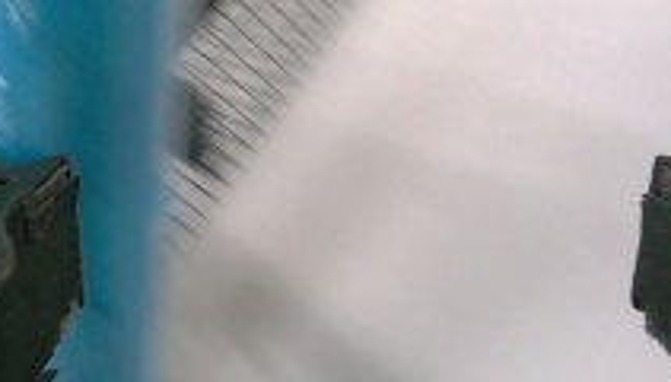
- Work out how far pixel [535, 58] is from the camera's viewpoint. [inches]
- Estimated at 12.4 in.
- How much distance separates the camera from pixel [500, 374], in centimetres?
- Around 25.8 cm.
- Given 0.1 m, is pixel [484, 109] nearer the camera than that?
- nope
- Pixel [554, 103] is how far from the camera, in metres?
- It's 0.297 m away.
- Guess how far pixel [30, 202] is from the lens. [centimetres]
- Maybe 8.1 cm.
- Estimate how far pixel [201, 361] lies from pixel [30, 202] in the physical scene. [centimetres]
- I get 29.4 cm.
